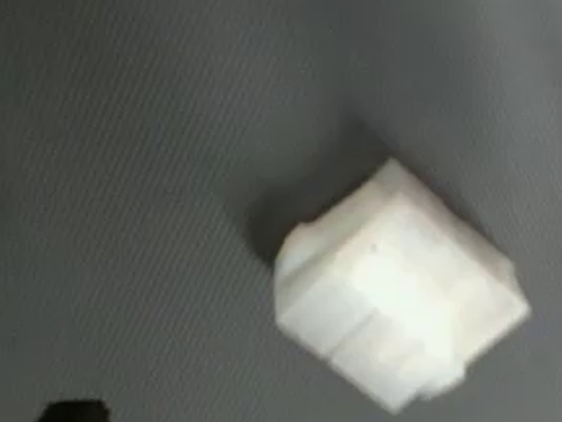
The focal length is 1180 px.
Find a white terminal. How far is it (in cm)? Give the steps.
Position in the image: (391, 292)
Opposite edges: (313, 223), (471, 361)
Span in the image = sqrt((471 - 313)^2 + (361 - 223)^2) = 210 px
Real span: about 2.8 cm
Distance = focal length * real span / span in the image = 1180 * 2.8 / 210 = 15.7 cm
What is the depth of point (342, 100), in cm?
15.1
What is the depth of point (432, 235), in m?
0.149
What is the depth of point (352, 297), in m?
0.150
